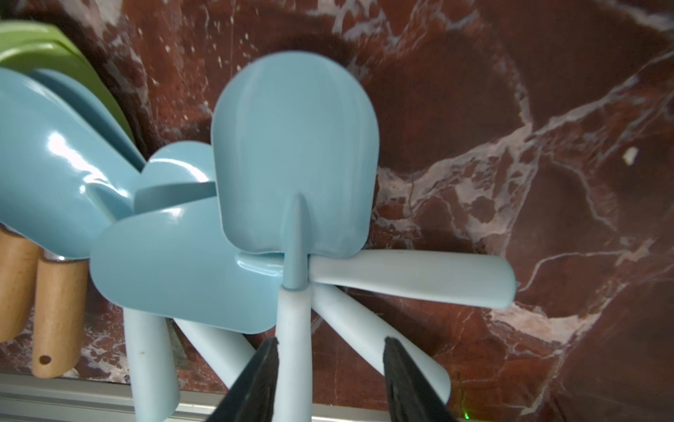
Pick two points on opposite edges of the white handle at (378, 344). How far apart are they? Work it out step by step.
Physical size ≈ 2.2 cm
Edge pixels: (366, 360), (392, 327)
Size in the image = √((392 - 366)² + (360 - 327)²) = 42 px
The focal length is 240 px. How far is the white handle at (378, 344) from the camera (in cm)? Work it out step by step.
Distance from the camera = focal length × physical size / size in the image = 240 × 2.2 / 42 = 12.6 cm
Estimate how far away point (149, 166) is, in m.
0.121
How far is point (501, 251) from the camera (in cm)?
13.4
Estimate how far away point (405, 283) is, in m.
0.121
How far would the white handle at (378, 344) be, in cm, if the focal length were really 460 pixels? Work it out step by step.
Distance from the camera = focal length × physical size / size in the image = 460 × 2.2 / 42 = 24.1 cm
